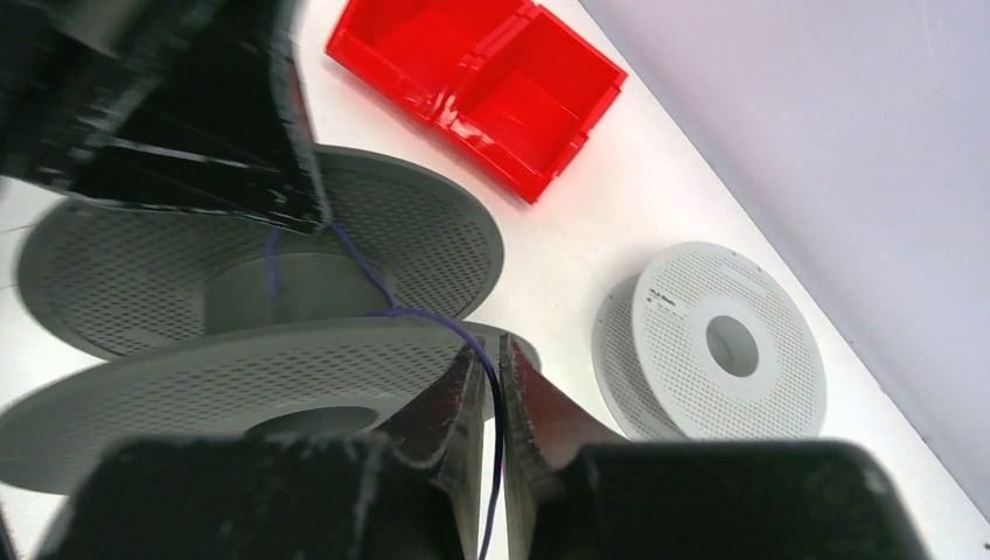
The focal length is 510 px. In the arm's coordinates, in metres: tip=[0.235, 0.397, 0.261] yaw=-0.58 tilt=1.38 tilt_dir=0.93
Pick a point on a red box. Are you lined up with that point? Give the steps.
Red box: pixel (479, 63)
Where the gripper would land if lowered straight down: (383, 462)
Gap right in the image ≈ 0.037 m
Gap up in the image ≈ 0.323 m
Image right, in the arm's axes = (cos(yaw), sin(yaw)) = (cos(-0.58), sin(-0.58)) = (0.836, -0.548)
Image up, in the arm's axes = (-sin(yaw), cos(yaw)) = (0.548, 0.836)
Move = gap right · image right + gap up · image up = 0.037 · (0.836, -0.548) + 0.323 · (0.548, 0.836) = (0.208, 0.250) m
Goal = tip + move = (0.235, 0.397) + (0.208, 0.250) = (0.443, 0.647) m
Length of the move = √(0.208² + 0.250²) = 0.325 m
Lined up (within 0.02 m)? 0.325 ≥ 0.02, so no
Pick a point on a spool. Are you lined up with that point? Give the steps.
Spool: pixel (710, 370)
Where the gripper would land if lowered straight down: (383, 462)
Gap right in the image ≈ 0.243 m
Gap up in the image ≈ 0.073 m
Image right, in the arm's axes = (cos(yaw), sin(yaw)) = (cos(-0.58), sin(-0.58)) = (0.836, -0.548)
Image up, in the arm's axes = (-sin(yaw), cos(yaw)) = (0.548, 0.836)
Move = gap right · image right + gap up · image up = 0.243 · (0.836, -0.548) + 0.073 · (0.548, 0.836) = (0.243, -0.072) m
Goal = tip + move = (0.235, 0.397) + (0.243, -0.072) = (0.478, 0.325) m
Length of the move = √(0.243² + (-0.072)²) = 0.253 m
Lined up (within 0.02 m)? 0.253 ≥ 0.02, so no
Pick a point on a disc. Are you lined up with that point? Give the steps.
Disc: pixel (118, 397)
Where the gripper would land if lowered straight down: (383, 462)
Gap right in the image ≈ -0.095 m
Gap up in the image ≈ -0.021 m (as if seen from straight overhead; perspective puts the point's pixel above the landing spot)
Image right, in the arm's axes = (cos(yaw), sin(yaw)) = (cos(-0.58), sin(-0.58)) = (0.836, -0.548)
Image up, in the arm's axes = (-sin(yaw), cos(yaw)) = (0.548, 0.836)
Move = gap right · image right + gap up · image up = -0.095 · (0.836, -0.548) + (-0.021) · (0.548, 0.836) = (-0.091, 0.035) m
Goal = tip + move = (0.235, 0.397) + (-0.091, 0.035) = (0.144, 0.432) m
Length of the move = √((-0.091)² + 0.035²) = 0.097 m
Lined up (within 0.02 m)? 0.097 ≥ 0.02, so no
